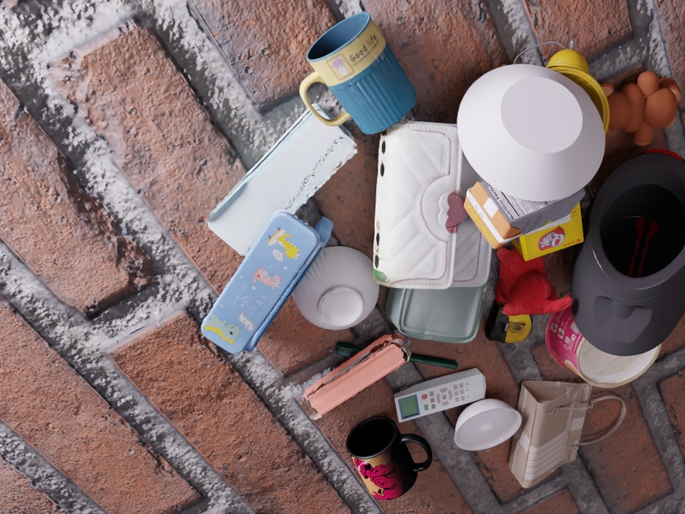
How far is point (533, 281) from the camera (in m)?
0.971
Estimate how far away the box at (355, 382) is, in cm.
105.7
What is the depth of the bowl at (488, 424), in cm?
117.0
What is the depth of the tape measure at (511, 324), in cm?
109.3
